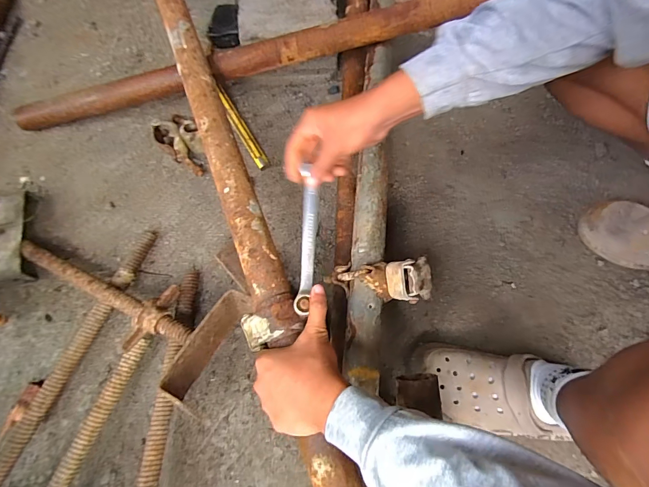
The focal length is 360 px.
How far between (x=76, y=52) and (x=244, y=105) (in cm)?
40.1

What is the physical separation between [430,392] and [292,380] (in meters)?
0.150

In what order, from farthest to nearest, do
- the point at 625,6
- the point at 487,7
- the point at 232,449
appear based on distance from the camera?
the point at 232,449
the point at 487,7
the point at 625,6

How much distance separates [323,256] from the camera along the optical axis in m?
0.626

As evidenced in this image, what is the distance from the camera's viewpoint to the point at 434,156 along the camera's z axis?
685 millimetres

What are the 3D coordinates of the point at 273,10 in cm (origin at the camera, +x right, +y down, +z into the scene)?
(-9.4, -42.5, 64.9)

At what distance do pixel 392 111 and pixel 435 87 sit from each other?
0.161 ft

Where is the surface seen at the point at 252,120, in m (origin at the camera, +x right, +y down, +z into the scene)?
(-0.146, -0.249, 0.718)

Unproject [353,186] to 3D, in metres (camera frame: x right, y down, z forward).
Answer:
(0.047, -0.093, 0.577)

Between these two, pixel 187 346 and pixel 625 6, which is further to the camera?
pixel 187 346

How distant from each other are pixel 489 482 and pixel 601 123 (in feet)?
1.511

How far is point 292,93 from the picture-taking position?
0.738 meters

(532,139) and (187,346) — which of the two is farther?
(532,139)

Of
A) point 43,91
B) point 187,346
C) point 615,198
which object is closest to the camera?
point 187,346

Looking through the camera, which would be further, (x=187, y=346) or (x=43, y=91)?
(x=43, y=91)

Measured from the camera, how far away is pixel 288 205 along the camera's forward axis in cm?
65.6

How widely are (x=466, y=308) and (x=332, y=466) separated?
1.135ft

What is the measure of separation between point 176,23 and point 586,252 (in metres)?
0.802

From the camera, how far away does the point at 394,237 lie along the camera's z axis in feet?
2.072

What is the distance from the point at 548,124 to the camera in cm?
69.4

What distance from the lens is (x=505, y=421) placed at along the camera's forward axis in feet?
1.621

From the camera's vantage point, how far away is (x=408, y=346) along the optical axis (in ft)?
1.876

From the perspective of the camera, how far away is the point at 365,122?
15.45 inches
